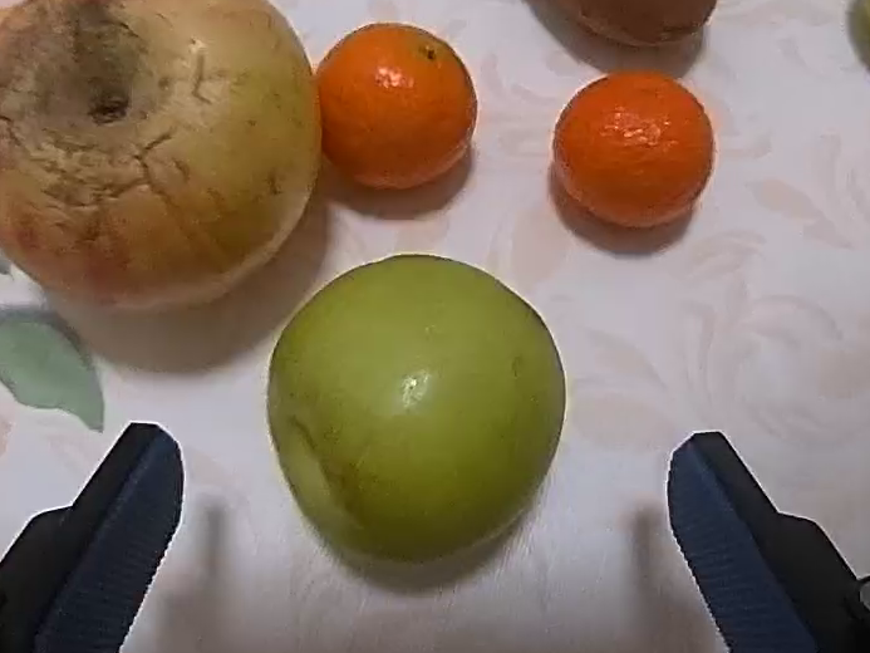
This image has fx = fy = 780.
the green apple grasp width:
0.049 m
estimated depth of the green apple:
0.110 m
